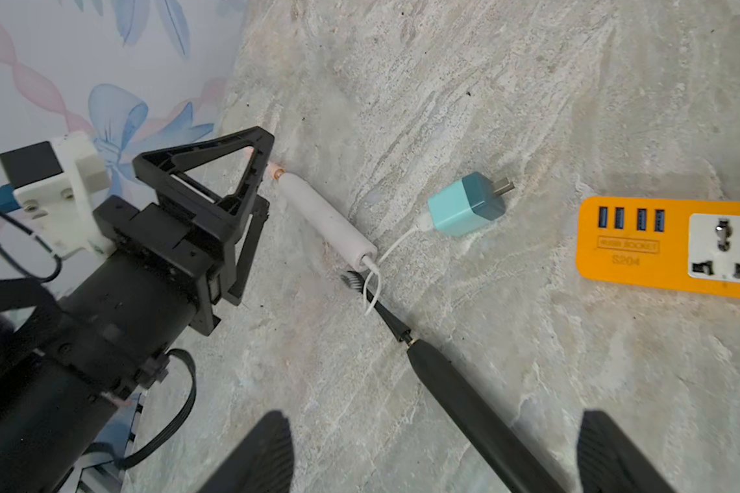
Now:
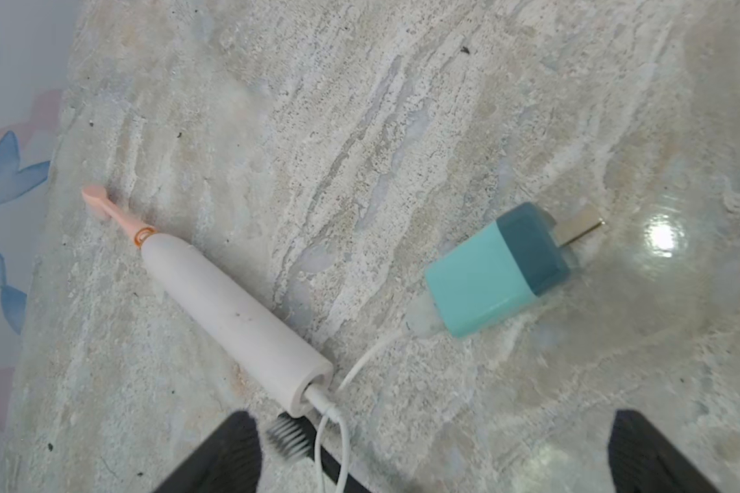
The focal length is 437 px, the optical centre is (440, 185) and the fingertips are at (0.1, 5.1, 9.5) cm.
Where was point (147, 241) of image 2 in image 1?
[281, 177]
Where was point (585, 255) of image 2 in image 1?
[510, 206]
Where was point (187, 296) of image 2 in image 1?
[304, 206]
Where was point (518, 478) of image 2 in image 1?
[461, 310]
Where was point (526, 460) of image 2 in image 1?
[467, 302]
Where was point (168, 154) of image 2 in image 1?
[295, 129]
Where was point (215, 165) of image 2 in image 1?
[323, 139]
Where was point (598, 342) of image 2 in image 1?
[509, 248]
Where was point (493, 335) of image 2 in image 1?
[460, 241]
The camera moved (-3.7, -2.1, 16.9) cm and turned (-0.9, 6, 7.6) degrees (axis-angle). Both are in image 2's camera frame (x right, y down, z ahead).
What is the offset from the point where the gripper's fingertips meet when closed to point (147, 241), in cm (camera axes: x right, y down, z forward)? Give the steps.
Same point in image 1: (281, 177)
Lens distortion: small
With the camera's turn undone = (281, 177) rotated by (0.9, -6, -7.6) degrees = (227, 195)
Shift in x = 227 - 147 = 80 px
Pixels from centre = 227 - 440 = -213 px
Depth = (focal length * move right - pixels from centre * move ahead) / shift = (437 * (-3.7) - (-213) * 16.9) / 80 = (-1616.9 - (-3599.7)) / 80 = 1982.8 / 80 = 24.8 cm
Right of the camera: about -16.6 cm
Down from the camera: about 3.0 cm
Offset = (right, down, depth) - fingertips = (-16.6, 3.0, 24.8) - (0.1, 5.1, 9.5) = (-16.7, -2.1, 15.3) cm
If I closed now, would that point be between the fingertips? no
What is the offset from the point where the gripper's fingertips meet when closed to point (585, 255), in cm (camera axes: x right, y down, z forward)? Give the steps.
Same point in image 1: (510, 206)
Lens distortion: small
With the camera's turn undone = (510, 206) rotated by (0.9, -6, -7.6) degrees = (465, 193)
Shift in x = 465 - 585 = -120 px
Pixels from centre = 465 - 440 = 25 px
Depth = (focal length * move right - pixels from centre * move ahead) / shift = (437 * (-3.7) - 25 * 16.9) / (-120) = (-1616.9 - 422.5) / (-120) = -2039.4 / (-120) = 17.0 cm
Right of the camera: about 5.7 cm
Down from the camera: about 2.5 cm
Offset = (right, down, depth) - fingertips = (5.7, 2.5, 17.0) - (0.1, 5.1, 9.5) = (5.6, -2.6, 7.5) cm
If I closed now, would that point be between the fingertips? no
